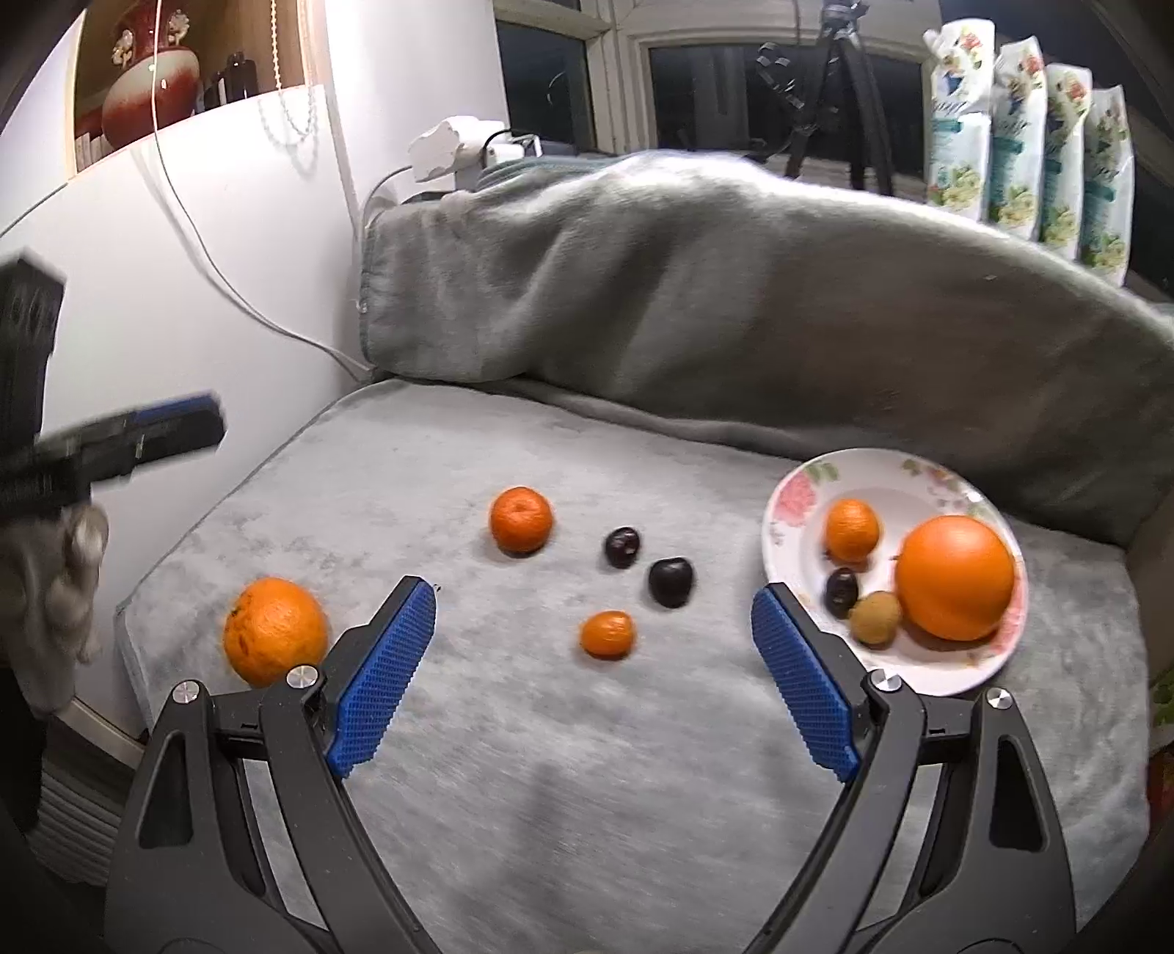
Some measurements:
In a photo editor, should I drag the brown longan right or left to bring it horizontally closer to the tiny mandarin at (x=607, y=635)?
left
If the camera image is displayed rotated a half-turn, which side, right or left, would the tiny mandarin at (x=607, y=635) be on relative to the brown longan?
right
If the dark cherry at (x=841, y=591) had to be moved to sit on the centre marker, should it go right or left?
left
